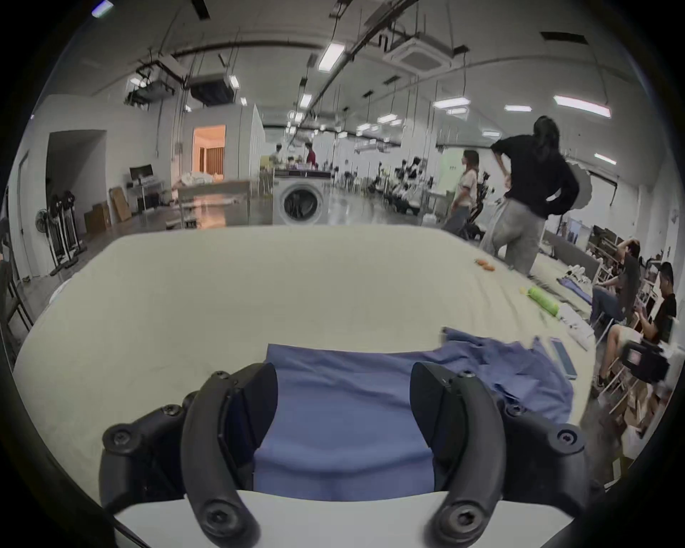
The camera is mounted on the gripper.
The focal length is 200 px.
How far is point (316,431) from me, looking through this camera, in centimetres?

19.8 cm

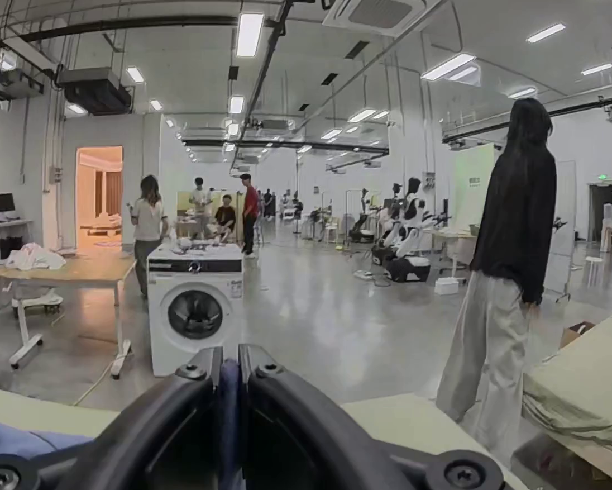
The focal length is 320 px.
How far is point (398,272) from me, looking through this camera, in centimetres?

469.0 cm

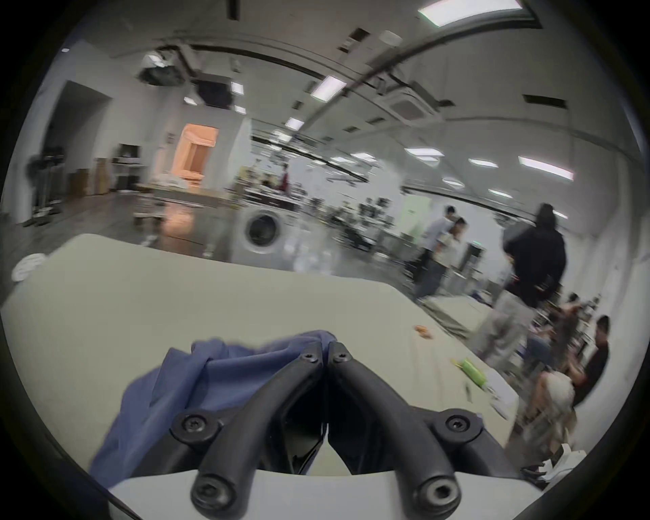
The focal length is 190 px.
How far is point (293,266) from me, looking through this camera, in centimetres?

267.3 cm

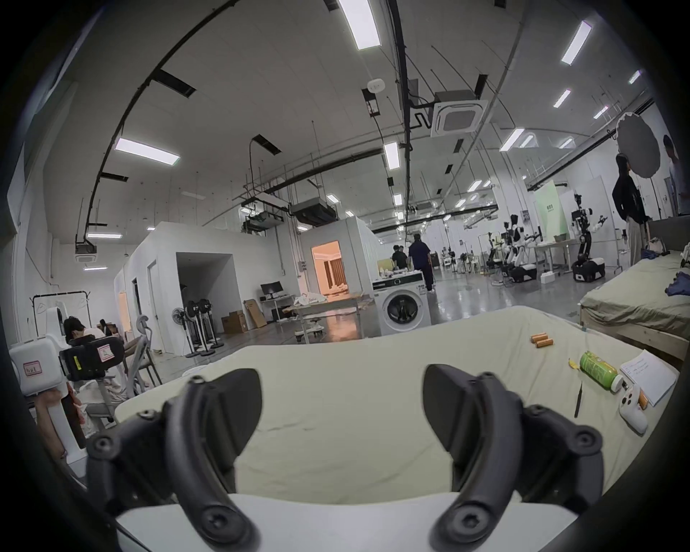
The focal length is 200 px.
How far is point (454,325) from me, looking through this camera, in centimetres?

100.8 cm

